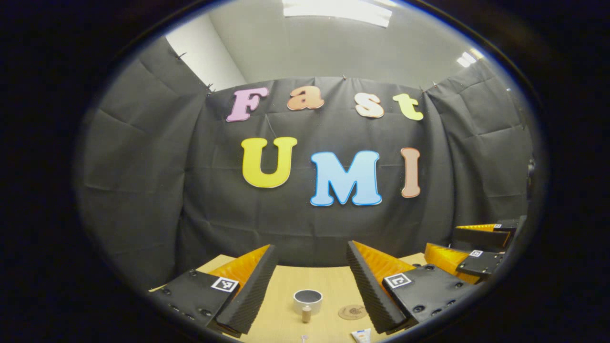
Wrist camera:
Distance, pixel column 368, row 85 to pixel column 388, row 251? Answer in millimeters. ~1154 mm
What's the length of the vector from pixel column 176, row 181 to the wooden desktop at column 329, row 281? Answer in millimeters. ~1027 mm
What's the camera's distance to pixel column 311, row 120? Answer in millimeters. ~748 mm
